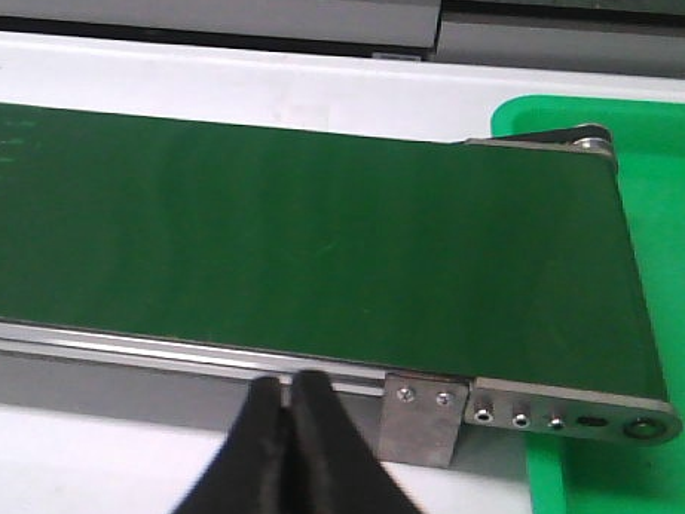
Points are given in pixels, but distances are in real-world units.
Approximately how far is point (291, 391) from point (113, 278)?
235mm

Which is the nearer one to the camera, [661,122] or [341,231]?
[341,231]

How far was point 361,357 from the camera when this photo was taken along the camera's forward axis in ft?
0.985

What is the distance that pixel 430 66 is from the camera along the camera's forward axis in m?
0.564

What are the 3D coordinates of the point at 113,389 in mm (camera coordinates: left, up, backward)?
(114, -66, -361)

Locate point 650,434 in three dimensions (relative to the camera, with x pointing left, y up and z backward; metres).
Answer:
(-0.118, -0.068, -0.298)

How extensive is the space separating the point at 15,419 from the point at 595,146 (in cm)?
32.7

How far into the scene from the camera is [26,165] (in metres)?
0.367

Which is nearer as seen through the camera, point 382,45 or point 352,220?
point 352,220

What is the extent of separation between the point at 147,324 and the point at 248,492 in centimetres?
23.7

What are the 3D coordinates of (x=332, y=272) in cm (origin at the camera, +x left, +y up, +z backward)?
(0.5, -0.7, -33.1)

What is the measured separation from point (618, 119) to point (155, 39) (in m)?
0.350

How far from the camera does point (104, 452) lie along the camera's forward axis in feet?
1.113

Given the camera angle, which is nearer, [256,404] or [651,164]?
[256,404]

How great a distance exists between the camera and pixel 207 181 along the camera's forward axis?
366 mm

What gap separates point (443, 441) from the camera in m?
0.326

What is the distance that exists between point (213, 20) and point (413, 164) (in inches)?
10.23

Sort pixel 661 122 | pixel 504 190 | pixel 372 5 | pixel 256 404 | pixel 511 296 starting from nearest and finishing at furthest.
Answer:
1. pixel 256 404
2. pixel 511 296
3. pixel 504 190
4. pixel 661 122
5. pixel 372 5

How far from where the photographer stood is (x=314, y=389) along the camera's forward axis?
105 millimetres

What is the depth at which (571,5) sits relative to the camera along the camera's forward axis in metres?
0.520

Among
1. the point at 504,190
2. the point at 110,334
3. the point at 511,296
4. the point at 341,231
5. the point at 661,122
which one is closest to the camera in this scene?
the point at 110,334

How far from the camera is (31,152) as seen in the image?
37.4 centimetres
